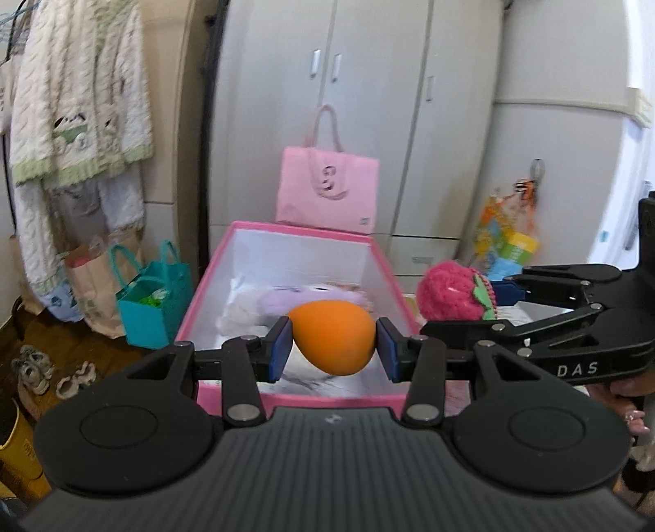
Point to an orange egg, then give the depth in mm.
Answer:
(334,337), 135 mm

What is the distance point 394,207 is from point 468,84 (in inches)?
23.38

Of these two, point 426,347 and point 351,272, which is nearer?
point 426,347

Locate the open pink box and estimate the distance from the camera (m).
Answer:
(295,240), 0.437 m

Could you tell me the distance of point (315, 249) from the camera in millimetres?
445

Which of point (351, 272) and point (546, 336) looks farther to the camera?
point (351, 272)

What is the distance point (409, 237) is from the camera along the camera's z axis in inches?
48.62

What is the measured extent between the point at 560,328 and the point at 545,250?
873mm

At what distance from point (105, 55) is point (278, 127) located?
25.57 inches

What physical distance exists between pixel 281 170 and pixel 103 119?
614mm

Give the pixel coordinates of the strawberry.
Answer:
(450, 293)

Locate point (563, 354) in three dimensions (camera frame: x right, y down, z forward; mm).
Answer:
(99, 43, 97)

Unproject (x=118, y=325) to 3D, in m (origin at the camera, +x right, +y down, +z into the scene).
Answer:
(-0.754, 0.259, 0.876)

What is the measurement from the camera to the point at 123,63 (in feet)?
2.174

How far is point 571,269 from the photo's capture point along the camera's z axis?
18.2cm

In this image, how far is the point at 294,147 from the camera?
38.96 inches

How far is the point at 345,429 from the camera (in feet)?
0.178

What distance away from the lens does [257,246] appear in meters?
0.436

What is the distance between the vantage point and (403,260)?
128.2cm

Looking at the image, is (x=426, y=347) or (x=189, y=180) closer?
(x=426, y=347)
